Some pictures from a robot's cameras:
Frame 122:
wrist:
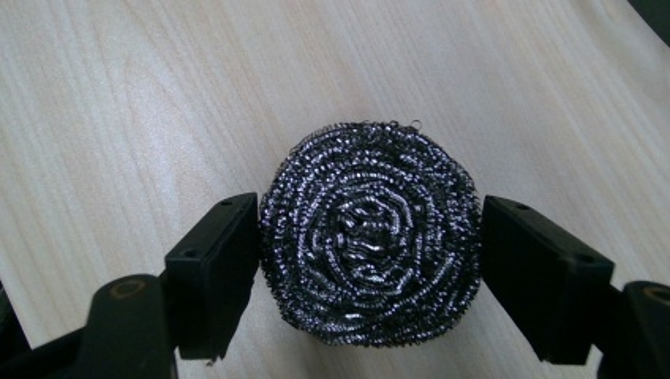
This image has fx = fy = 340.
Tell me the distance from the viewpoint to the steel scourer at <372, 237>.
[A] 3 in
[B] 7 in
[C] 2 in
[A] 3 in
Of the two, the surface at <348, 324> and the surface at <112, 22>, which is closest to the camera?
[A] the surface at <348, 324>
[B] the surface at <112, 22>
[A] the surface at <348, 324>
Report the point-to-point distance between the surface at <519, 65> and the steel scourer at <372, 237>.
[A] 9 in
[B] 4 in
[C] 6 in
[B] 4 in
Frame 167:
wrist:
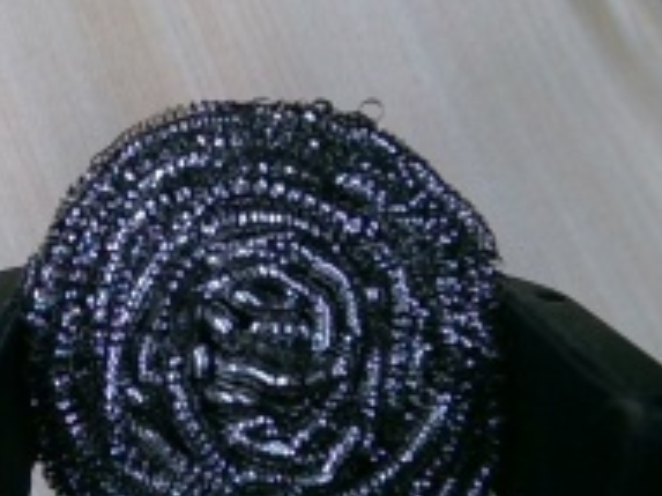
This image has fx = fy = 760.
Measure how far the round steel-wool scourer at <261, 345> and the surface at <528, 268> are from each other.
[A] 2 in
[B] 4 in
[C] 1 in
[B] 4 in
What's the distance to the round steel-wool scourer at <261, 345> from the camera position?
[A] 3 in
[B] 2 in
[A] 3 in
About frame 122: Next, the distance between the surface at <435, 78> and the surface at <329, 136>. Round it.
2 in
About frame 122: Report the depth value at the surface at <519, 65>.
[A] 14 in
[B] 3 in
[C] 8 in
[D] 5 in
[D] 5 in
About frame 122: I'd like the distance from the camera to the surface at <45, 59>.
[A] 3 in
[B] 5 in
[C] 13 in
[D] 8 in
[B] 5 in
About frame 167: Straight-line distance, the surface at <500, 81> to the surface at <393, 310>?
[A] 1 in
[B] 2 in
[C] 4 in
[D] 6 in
[C] 4 in
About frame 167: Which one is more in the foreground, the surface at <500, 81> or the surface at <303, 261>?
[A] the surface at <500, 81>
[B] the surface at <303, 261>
[B] the surface at <303, 261>
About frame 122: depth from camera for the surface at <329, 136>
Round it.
3 in
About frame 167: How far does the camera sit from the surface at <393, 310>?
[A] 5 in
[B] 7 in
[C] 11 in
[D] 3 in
[D] 3 in
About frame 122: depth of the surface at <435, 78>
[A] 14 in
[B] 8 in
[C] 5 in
[C] 5 in
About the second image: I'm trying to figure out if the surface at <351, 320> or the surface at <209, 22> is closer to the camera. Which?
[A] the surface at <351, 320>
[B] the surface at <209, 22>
[A] the surface at <351, 320>
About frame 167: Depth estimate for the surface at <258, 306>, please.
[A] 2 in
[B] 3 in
[B] 3 in
